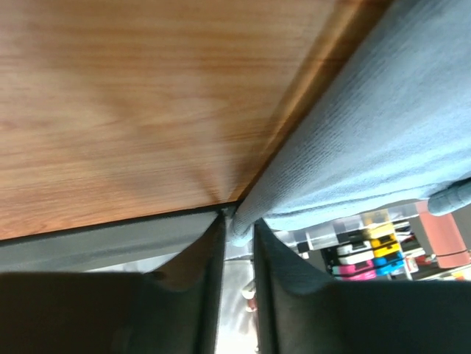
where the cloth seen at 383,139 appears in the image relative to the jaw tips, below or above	above
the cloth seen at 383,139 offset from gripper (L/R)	4.3 cm to the right
